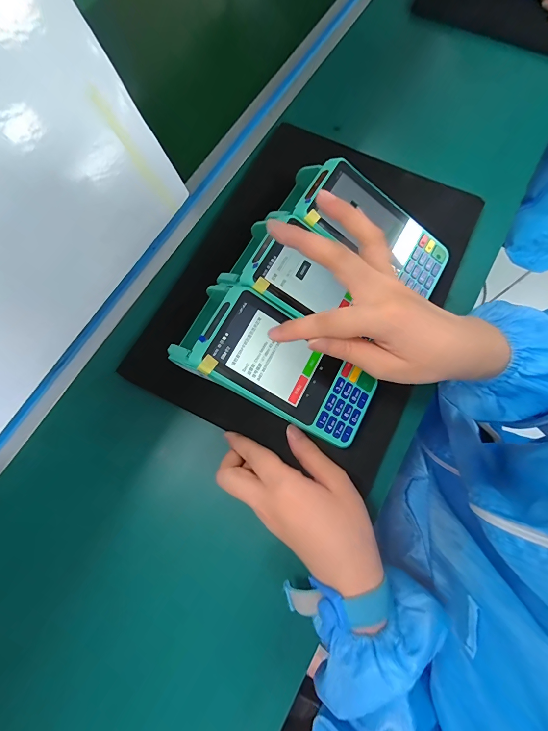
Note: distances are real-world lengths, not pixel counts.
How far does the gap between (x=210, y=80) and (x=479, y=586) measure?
1.27 metres

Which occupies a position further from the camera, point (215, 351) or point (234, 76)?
point (234, 76)

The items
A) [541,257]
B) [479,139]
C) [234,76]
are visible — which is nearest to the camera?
[479,139]

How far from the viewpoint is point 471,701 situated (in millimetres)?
209

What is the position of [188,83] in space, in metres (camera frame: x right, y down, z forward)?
(-0.249, -0.826, 0.958)

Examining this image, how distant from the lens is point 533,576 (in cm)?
20.2

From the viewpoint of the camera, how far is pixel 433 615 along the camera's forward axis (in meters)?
0.22

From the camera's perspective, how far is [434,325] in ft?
0.70

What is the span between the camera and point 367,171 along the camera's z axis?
1.214 ft

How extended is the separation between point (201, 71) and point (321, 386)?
1.11 metres

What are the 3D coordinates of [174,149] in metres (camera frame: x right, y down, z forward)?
(-0.339, -0.734, 1.113)

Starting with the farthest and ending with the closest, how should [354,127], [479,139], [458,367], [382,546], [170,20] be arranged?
[170,20] > [354,127] > [479,139] > [382,546] > [458,367]

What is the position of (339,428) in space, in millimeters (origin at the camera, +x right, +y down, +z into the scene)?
(54, 52, 269)

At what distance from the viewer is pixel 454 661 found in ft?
0.77

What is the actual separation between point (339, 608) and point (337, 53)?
692mm

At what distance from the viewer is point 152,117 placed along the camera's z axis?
40.43 inches

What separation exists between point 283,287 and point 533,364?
20.0cm

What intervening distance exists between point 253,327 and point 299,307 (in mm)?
43

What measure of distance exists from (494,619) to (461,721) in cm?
6.3

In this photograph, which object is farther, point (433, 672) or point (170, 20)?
point (170, 20)

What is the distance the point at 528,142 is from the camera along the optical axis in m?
0.47

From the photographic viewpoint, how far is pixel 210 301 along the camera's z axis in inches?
11.69
